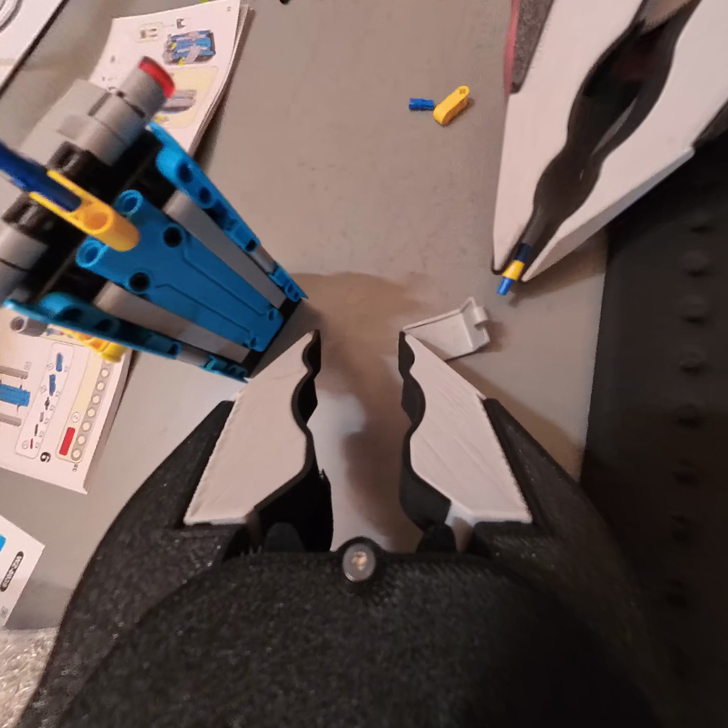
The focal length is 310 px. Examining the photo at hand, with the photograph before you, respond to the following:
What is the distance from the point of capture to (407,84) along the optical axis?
202mm

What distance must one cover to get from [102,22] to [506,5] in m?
0.341

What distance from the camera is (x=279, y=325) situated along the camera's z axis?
0.162 meters

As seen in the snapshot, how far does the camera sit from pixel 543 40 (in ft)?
0.332

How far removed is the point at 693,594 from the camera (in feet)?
0.353

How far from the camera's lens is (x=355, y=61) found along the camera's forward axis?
214mm

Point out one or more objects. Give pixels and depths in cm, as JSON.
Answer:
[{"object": "grey table", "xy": [354, 177], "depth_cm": 19.4}, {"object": "blue pin", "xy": [421, 103], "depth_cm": 19.1}]

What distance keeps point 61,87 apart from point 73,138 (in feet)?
1.062

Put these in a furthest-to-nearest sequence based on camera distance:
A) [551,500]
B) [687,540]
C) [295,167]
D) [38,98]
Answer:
[38,98], [295,167], [687,540], [551,500]

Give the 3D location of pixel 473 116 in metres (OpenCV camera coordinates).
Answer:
(0.068, -0.153, 0.189)

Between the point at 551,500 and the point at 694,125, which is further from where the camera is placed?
the point at 694,125

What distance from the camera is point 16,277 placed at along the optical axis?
72 mm

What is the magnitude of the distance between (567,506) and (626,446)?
0.293 ft

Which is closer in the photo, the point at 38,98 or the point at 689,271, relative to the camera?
the point at 689,271

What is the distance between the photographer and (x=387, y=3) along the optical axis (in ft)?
0.722

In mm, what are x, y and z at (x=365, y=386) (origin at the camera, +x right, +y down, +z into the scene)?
(1, 12, 164)

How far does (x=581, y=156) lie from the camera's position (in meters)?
0.168

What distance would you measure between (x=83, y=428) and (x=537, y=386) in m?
0.256
